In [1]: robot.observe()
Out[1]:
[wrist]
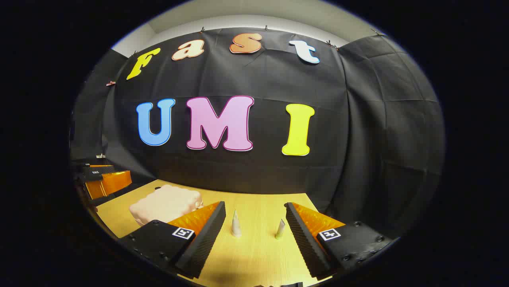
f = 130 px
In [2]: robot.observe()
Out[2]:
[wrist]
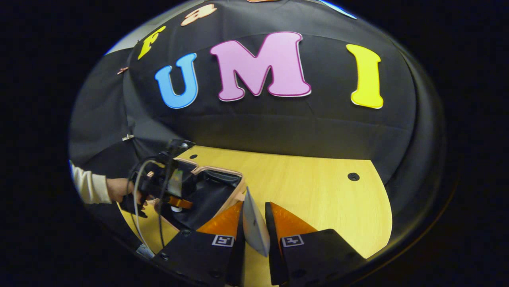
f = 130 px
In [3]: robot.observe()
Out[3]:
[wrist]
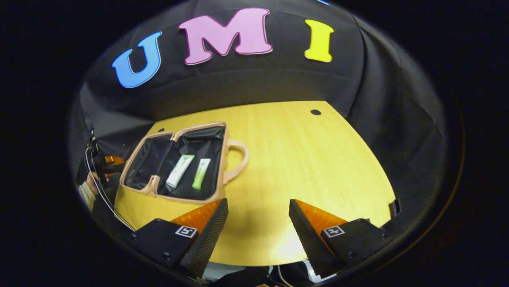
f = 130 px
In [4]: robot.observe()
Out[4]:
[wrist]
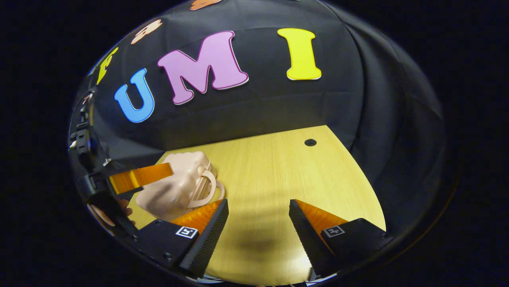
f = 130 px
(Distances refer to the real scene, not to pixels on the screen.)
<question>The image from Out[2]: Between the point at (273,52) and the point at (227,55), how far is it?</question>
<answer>They're about 176 mm apart.</answer>
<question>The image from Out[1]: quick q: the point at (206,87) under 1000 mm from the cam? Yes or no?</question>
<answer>Yes.</answer>
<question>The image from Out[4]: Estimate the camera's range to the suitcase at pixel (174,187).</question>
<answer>Estimated at 282 mm.</answer>
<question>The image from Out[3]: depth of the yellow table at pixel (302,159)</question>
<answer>388 mm from the camera.</answer>
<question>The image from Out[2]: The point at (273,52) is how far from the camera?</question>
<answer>322 mm or so.</answer>
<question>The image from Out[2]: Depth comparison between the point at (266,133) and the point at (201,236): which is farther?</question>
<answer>That's the point at (266,133).</answer>
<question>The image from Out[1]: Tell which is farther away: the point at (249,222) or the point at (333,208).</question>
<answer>The point at (333,208) is the more distant one.</answer>
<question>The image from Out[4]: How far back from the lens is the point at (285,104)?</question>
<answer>Close to 530 mm.</answer>
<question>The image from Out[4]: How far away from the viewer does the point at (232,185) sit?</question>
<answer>440 mm from the camera.</answer>
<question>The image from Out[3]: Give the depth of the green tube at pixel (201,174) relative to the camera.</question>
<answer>Its depth is about 367 mm.</answer>
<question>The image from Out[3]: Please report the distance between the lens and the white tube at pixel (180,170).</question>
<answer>It's about 371 mm away.</answer>
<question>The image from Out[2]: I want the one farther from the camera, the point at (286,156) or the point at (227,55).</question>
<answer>I think the point at (286,156).</answer>
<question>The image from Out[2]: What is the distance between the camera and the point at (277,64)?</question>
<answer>349 mm from the camera.</answer>
